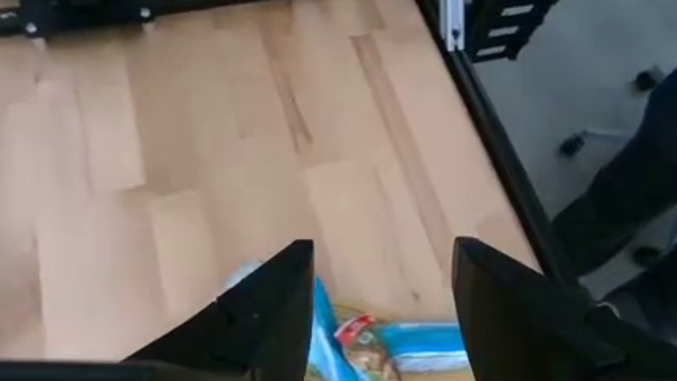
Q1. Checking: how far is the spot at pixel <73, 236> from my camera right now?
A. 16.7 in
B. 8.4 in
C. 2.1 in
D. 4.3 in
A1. A

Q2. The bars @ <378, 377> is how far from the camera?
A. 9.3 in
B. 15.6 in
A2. B

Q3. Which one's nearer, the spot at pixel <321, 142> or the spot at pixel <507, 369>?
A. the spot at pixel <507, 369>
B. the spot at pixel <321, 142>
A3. A

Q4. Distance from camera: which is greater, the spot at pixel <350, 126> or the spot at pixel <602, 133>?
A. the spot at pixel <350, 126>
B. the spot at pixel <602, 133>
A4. B

